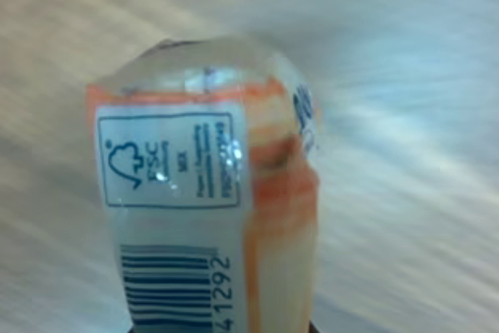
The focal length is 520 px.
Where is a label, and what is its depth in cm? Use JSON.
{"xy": [174, 169], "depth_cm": 5.4}
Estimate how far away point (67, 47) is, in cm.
19.7
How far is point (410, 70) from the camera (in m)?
0.186
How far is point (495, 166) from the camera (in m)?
0.185
